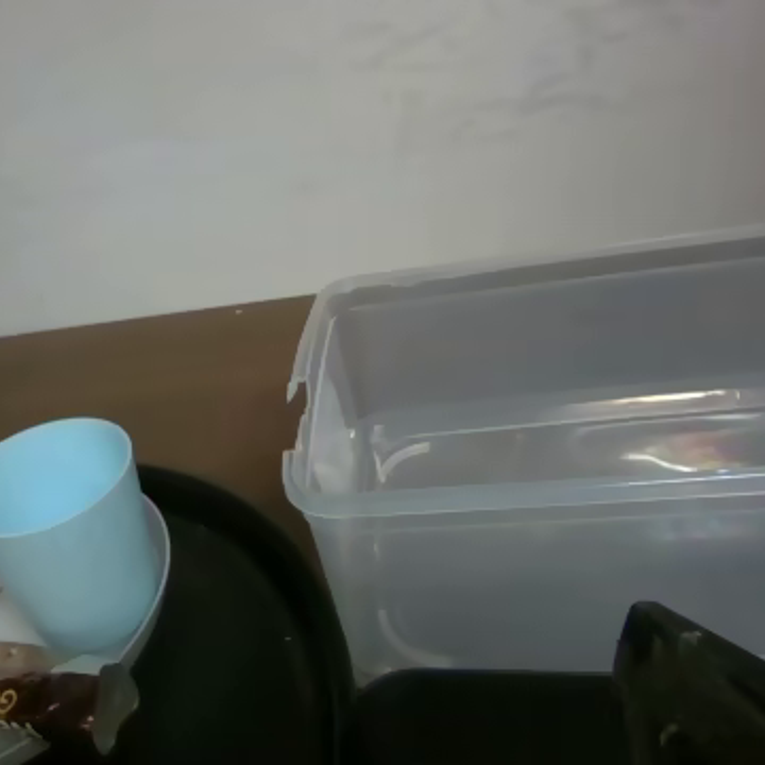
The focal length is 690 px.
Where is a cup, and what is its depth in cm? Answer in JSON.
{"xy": [41, 474], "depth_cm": 31.3}
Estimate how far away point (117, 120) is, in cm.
57.3
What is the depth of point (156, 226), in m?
0.62
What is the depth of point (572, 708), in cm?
23.4
